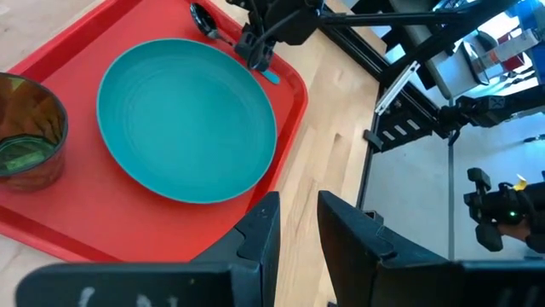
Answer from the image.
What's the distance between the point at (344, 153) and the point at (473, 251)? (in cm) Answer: about 236.8 cm
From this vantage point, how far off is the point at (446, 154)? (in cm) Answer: about 257.6 cm
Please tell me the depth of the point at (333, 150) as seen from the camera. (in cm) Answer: about 57.5 cm
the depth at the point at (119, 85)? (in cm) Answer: about 36.5 cm
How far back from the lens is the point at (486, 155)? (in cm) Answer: about 297.3 cm
